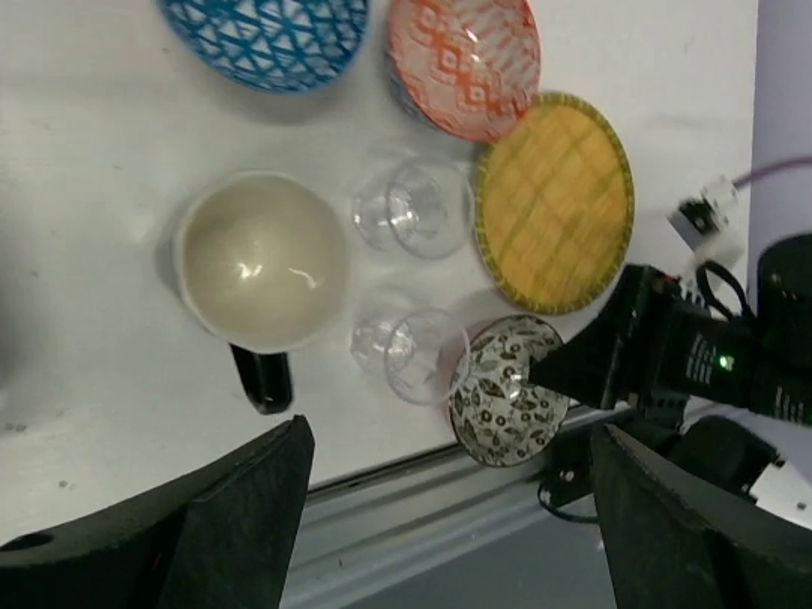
[request] Seen through the back of a slide of this image, which side holds the mug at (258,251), left or right?
[reply] right
[request] If I tell the robot to shift its gripper rightward in the camera frame, will that help it reach the mug?
[reply] no
